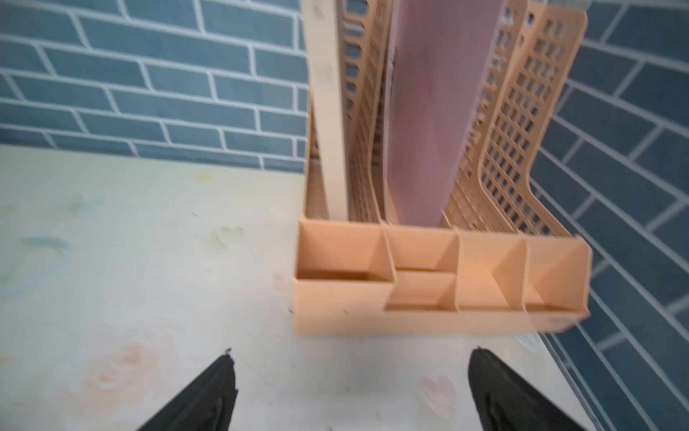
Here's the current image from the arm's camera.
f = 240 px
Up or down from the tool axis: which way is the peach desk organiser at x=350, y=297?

down

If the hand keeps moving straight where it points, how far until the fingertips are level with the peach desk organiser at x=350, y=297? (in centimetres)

9.7

